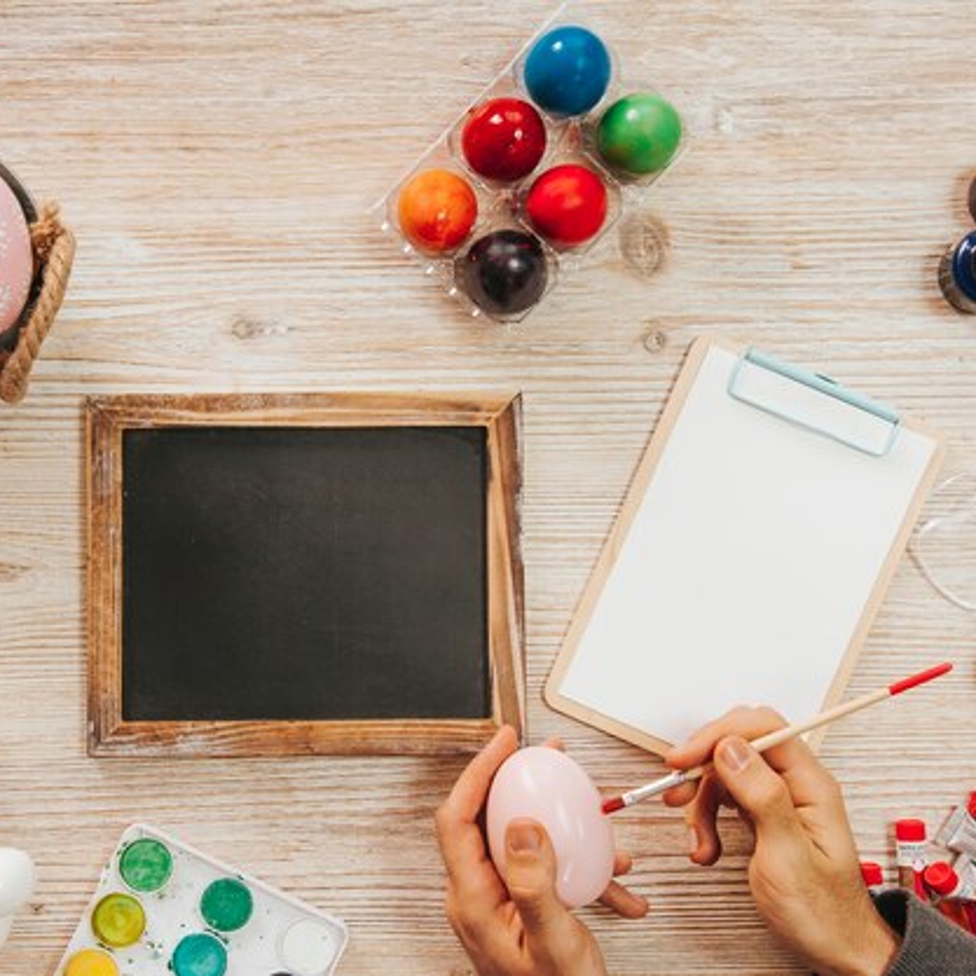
Q: check: width of the clipboard at column 743, row 551 < 12 centimeters? Write 1 for yes and 0 for no.
A: 0
Q: From this photo, how wide is the paintbrush at column 775, row 738 (centimetres)?
A: Roughly 0.6 centimeters.
Q: how big is the blue clip on clipboard at column 820, row 385 lengthwise
(in centimetres)
A: Roughly 10.1 centimeters.
Q: Tell me how far into the scene the blue clip on clipboard at column 820, row 385 sits, measured from the camera. (in centimetres)
A: Roughly 105.0 centimeters.
Q: What's the physical length of the clipboard at column 743, row 551 (centimetres)?
A: Roughly 23.9 centimeters.
Q: If you measured the paintbrush at column 775, row 738 with a tape, what would you get along its longest side (centimetres)?
A: Roughly 20.6 centimeters.
